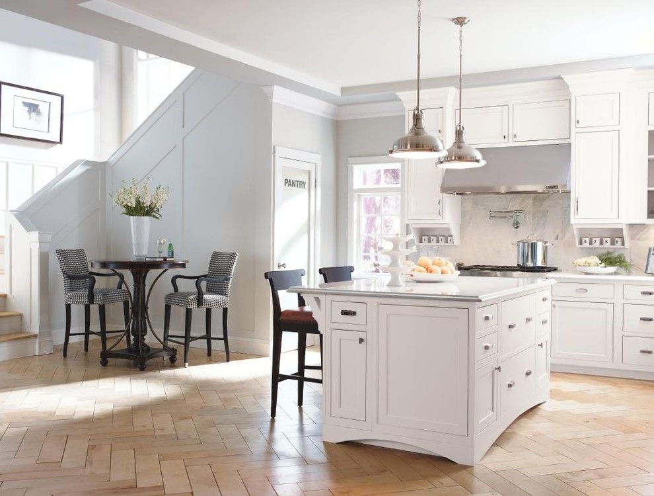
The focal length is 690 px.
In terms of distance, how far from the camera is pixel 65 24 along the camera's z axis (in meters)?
4.98

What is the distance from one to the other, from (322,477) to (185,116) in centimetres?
500

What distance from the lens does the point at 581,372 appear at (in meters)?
6.14

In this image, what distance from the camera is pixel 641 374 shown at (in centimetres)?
588

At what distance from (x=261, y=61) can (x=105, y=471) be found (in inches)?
155

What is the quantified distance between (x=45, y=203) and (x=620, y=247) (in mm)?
5909

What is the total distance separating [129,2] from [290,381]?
311cm

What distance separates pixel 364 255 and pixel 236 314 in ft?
5.68

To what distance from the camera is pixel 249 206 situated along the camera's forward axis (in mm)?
7059

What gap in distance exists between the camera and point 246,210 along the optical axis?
707 centimetres

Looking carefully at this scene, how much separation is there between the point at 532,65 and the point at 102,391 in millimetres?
4661

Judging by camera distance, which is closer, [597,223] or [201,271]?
[597,223]

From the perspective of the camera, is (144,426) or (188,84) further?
(188,84)

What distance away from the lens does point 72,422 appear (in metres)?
4.36

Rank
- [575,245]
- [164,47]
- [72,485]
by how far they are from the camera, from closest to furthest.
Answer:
[72,485]
[164,47]
[575,245]

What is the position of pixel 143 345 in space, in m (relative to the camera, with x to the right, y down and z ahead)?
(-1.68, 0.89, 6.29)

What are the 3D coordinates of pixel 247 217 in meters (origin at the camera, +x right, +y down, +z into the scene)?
(-0.82, -0.31, 7.07)

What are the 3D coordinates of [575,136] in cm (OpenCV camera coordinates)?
(226, -101, 627)

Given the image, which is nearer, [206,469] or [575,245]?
[206,469]

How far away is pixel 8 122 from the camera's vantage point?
823cm

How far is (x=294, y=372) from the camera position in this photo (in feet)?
19.8

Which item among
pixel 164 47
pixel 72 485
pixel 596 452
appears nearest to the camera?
pixel 72 485

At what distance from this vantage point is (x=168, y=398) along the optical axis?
504cm
